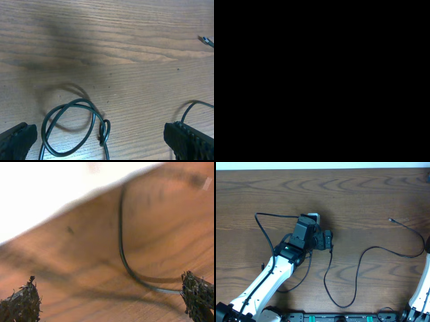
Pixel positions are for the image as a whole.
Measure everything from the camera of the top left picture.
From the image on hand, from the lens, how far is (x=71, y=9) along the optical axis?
0.24 metres

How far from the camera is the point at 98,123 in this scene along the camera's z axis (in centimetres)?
22.4

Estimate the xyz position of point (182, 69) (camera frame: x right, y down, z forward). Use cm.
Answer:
(16.0, -2.2, 31.3)

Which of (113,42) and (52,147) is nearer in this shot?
(52,147)

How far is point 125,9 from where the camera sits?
0.947 feet

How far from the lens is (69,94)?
21.6cm

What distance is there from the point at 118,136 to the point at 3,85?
0.18 metres

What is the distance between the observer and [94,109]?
0.23m

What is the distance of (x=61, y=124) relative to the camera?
0.20 metres

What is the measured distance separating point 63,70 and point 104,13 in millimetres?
135

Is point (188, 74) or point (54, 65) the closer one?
point (54, 65)

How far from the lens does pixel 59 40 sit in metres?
0.23

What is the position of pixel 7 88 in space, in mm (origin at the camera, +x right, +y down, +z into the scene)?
(-134, 12, 187)

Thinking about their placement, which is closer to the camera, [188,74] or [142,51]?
[142,51]

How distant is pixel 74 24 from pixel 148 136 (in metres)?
0.23

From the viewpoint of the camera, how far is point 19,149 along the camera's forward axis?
0.08 m

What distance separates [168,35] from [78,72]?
0.22 meters

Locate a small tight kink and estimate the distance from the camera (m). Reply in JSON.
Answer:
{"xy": [105, 132], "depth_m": 0.224}
